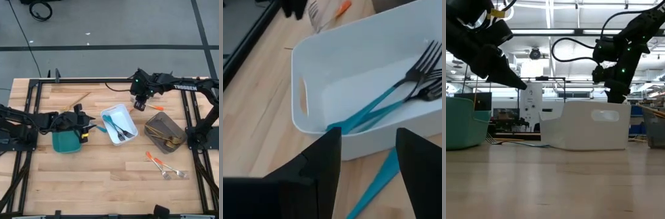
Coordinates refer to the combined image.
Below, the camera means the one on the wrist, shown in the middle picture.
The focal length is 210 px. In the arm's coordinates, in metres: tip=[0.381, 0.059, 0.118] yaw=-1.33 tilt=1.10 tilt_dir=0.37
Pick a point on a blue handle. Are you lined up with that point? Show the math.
Blue handle: at (379, 177)
Going straight down, the gripper lands at: (396, 208)
Gap right in the picture ≈ -0.012 m
Gap up in the picture ≈ 0.030 m
Picture right, in the arm's axes = (cos(yaw), sin(yaw)) = (cos(-1.33), sin(-1.33)) = (0.238, -0.971)
Picture up, in the arm's axes = (-sin(yaw), cos(yaw)) = (0.971, 0.238)
Move = gap right × picture right + gap up × picture up = -0.012 × (0.238, -0.971) + 0.030 × (0.971, 0.238) = (0.026, 0.019) m
Target = tip + move = (0.381, 0.059) + (0.026, 0.019) = (0.407, 0.078) m
Distance to move = √(0.026² + 0.019²) = 0.032 m
Lined up (within 0.02 m)? 0.032 ≥ 0.02, so no
